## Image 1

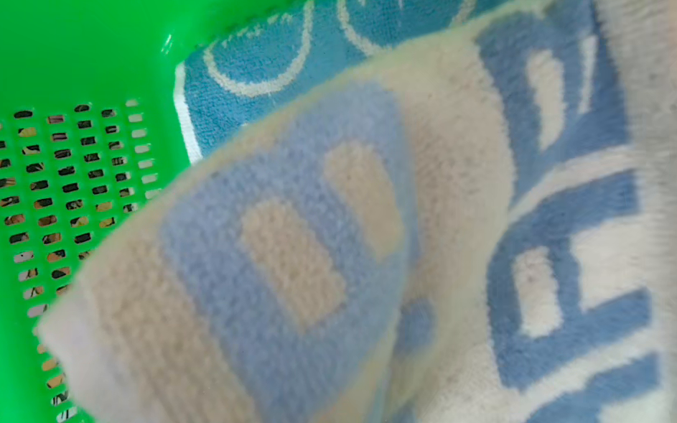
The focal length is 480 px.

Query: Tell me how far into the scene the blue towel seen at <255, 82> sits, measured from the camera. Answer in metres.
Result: Close to 0.182m.
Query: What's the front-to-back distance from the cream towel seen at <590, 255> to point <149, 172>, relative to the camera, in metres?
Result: About 0.131m.
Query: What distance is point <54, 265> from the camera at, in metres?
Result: Estimated at 0.208m.
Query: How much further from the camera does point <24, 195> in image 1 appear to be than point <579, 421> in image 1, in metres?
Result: Something like 0.080m.
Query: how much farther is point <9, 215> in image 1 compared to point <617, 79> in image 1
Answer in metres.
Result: Just about 0.093m.
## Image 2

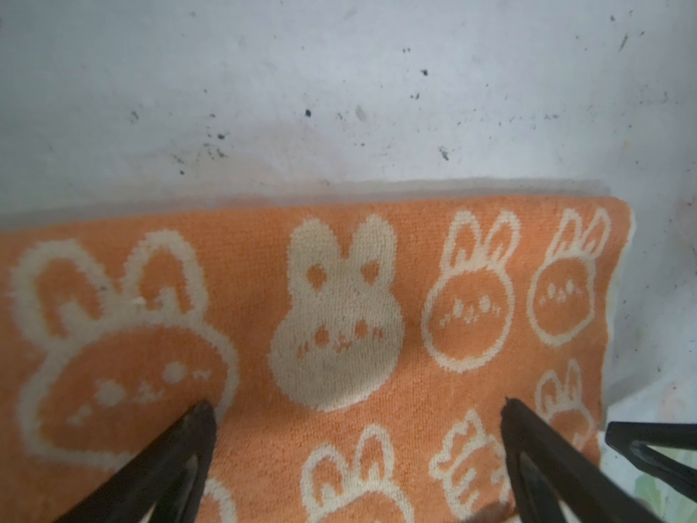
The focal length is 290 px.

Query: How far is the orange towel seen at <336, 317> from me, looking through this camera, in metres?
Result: The orange towel seen at <336, 317> sits about 0.106m away.
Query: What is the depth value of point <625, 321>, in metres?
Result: 0.178m from the camera.
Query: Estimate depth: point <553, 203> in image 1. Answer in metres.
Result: 0.109m.
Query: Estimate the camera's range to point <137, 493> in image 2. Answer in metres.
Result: Point <137, 493> in image 2 sits about 0.067m away.
